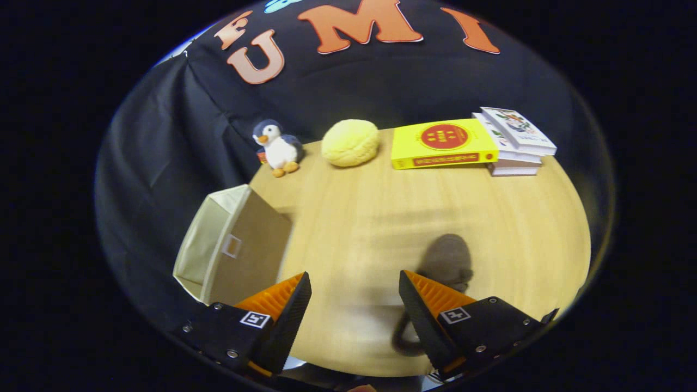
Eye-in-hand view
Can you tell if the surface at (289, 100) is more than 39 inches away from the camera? no
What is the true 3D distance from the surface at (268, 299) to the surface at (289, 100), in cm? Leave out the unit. 86.4
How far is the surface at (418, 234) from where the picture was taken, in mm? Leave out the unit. 316
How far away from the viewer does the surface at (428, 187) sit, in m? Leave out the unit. 0.379
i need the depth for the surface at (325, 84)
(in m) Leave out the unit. 0.540
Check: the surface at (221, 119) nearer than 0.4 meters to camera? no
